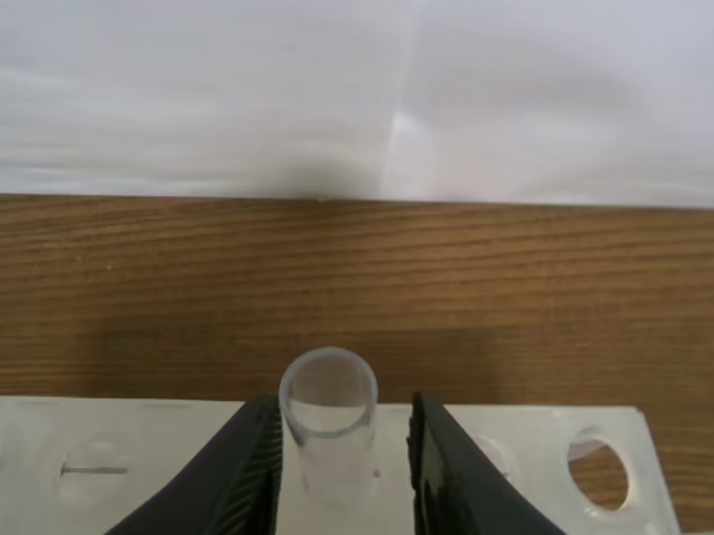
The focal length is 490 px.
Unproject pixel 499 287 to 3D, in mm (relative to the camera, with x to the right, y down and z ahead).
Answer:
(73, 10, 252)

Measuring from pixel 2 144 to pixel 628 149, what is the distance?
0.317 meters

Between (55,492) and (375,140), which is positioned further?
(375,140)

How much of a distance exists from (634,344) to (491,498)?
212mm

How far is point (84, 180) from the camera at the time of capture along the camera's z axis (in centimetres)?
25.9

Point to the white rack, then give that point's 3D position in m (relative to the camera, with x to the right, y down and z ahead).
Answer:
(18, 445), at (-0.079, 0.042, 0.110)

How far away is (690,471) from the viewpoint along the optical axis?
208 millimetres

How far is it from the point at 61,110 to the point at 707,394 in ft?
1.075

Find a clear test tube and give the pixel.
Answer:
[326, 424]

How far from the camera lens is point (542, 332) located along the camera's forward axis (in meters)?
0.240

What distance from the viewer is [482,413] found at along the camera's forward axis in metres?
0.122

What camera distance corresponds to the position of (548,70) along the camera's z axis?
0.691 ft

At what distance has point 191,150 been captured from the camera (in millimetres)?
243

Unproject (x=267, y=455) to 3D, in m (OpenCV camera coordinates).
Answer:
(-0.017, 0.036, 0.092)

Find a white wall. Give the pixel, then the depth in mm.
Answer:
[314,89], 215 mm

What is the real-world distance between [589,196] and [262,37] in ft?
0.656

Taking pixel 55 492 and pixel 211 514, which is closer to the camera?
pixel 211 514

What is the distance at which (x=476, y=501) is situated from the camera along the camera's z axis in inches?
2.48

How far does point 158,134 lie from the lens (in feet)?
0.765

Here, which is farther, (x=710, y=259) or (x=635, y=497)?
(x=710, y=259)
